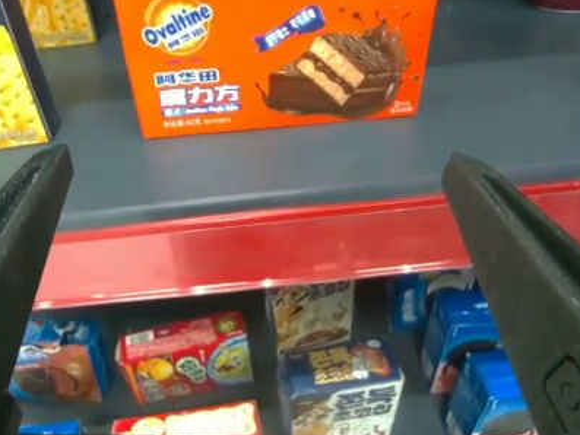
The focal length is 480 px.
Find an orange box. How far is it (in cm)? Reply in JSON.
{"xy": [275, 34], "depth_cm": 26.1}
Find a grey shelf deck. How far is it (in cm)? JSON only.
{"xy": [555, 89], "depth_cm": 31.7}
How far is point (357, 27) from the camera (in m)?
0.260
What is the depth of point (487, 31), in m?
0.400
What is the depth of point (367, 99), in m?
0.290
